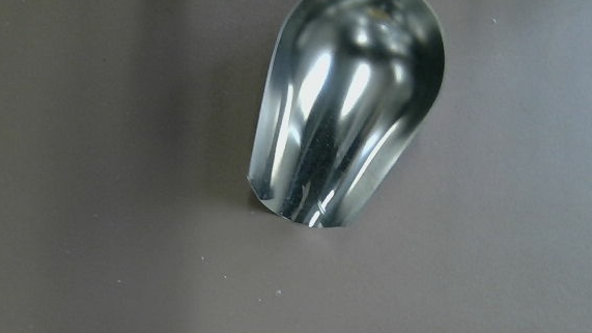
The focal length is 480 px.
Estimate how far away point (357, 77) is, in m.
0.29
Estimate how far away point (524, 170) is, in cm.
31.8
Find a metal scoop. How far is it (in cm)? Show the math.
Position in the image: (357, 71)
Edge pixels: (270, 68), (424, 113)
Size in pixels = √((424 − 270)² + (113 − 68)²) = 160 px
Actual size ≈ 9.3 cm
Distance = focal length × actual size / size in pixels = 480 × 9.3 / 160 = 27.9 cm
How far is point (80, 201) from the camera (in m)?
0.30
